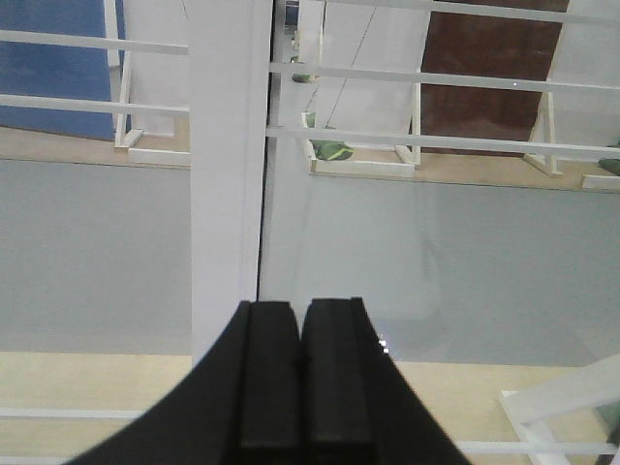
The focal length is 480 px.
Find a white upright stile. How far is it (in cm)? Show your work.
Position in the image: (228, 194)
Edges: (191, 181), (262, 181)
Apparent span = 262 - 191 = 71 px
True span ≈ 7.6 cm
Depth = focal length · true span / apparent span = 480 · 7.6 / 71 = 51.4 cm
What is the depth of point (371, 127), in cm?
51.3
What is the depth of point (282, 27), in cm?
46.4
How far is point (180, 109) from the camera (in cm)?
49.9
